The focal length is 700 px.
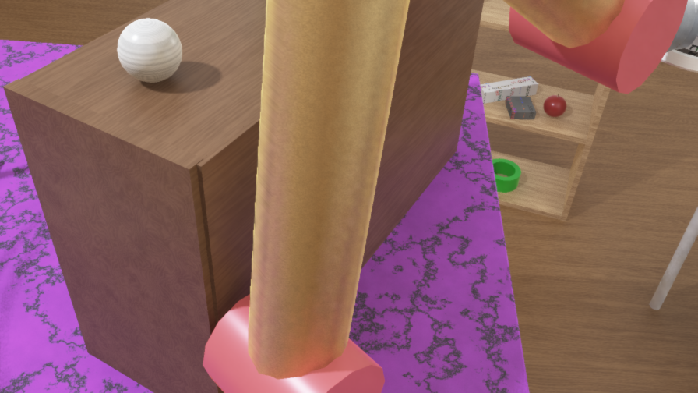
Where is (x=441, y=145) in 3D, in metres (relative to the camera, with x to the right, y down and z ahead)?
(0.109, -0.060, 0.830)

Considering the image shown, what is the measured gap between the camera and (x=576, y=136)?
1935 millimetres

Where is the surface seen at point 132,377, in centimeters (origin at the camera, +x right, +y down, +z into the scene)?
(-19.1, 15.9, 61.7)

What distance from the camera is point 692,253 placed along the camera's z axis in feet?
6.675

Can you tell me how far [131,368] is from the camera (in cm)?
60.7

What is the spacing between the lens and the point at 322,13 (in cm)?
30.2

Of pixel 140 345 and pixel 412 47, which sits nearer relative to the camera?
pixel 140 345

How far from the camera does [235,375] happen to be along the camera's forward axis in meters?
0.466

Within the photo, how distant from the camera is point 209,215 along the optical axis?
43.2 cm

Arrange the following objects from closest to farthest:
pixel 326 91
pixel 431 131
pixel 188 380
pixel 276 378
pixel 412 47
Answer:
pixel 326 91 → pixel 276 378 → pixel 188 380 → pixel 412 47 → pixel 431 131

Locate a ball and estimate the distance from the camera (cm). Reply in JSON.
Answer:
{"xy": [149, 50], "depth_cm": 44.1}

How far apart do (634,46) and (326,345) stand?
0.293 meters

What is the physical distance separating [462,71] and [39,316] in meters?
0.511

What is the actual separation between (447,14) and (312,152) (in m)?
0.387

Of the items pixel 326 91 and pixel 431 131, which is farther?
pixel 431 131

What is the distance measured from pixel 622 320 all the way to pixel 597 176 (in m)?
0.608

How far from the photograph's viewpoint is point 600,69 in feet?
1.636

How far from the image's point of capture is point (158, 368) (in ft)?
1.894
